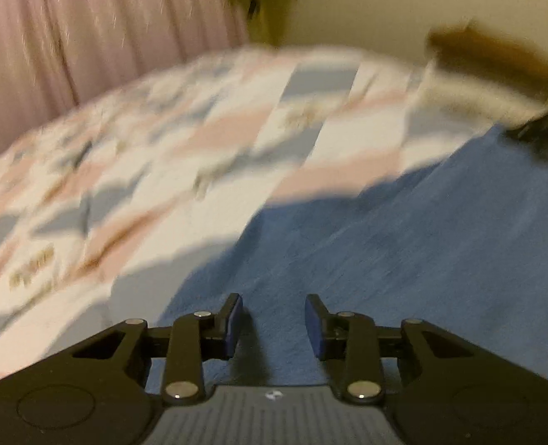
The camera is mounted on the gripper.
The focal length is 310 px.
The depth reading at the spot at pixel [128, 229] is 0.33m.
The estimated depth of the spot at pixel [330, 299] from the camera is 0.18m.
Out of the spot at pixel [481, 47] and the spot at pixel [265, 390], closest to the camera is the spot at pixel [265, 390].
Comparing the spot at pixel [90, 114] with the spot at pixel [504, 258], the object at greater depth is the spot at pixel [90, 114].
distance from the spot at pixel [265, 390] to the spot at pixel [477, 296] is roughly 0.16m
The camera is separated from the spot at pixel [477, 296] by 0.16m.
